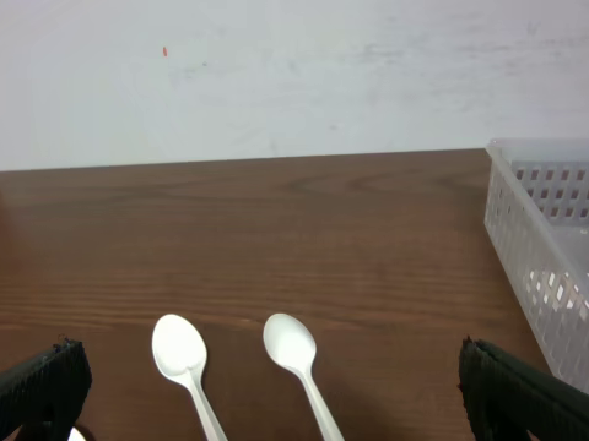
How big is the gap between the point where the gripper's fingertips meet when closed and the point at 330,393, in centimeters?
19.6

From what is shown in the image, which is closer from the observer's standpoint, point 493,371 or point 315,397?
point 493,371

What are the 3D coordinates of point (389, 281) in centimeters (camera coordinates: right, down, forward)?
(8.4, 5.4, 36.3)

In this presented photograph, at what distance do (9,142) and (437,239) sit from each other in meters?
0.648

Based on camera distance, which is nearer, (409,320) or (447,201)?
(409,320)

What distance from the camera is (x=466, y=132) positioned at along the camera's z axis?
0.588 metres

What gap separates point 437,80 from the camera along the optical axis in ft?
1.804

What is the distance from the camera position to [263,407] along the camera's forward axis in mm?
262

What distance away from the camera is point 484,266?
0.374 m

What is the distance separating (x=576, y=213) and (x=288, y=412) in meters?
0.341

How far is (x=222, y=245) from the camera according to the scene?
42.1cm

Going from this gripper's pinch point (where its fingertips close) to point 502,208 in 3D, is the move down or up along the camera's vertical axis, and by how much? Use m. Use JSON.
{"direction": "up", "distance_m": 0.044}

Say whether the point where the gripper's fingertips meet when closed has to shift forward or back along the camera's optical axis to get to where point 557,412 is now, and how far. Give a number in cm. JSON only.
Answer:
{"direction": "back", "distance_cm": 2.8}

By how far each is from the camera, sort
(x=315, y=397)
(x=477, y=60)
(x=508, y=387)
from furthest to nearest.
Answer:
(x=477, y=60), (x=315, y=397), (x=508, y=387)

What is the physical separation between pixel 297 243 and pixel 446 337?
0.561ft

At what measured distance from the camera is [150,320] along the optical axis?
0.333 metres

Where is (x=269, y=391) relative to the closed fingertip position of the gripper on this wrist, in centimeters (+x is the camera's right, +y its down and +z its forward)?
(-1.0, 8.3, 17.6)

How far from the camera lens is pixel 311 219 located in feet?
1.496

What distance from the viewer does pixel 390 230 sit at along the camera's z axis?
432 millimetres

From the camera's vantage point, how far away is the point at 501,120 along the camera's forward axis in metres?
0.578

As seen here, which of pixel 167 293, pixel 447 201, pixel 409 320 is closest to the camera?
pixel 409 320

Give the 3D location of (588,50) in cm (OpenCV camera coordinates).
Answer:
(37.7, -21.8, 53.3)

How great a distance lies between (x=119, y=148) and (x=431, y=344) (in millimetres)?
527

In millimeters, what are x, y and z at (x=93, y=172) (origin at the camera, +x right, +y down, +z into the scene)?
(-316, -76, 607)

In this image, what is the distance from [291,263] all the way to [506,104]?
39.9 cm

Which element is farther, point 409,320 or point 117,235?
point 117,235

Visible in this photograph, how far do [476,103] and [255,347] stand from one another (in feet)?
1.518
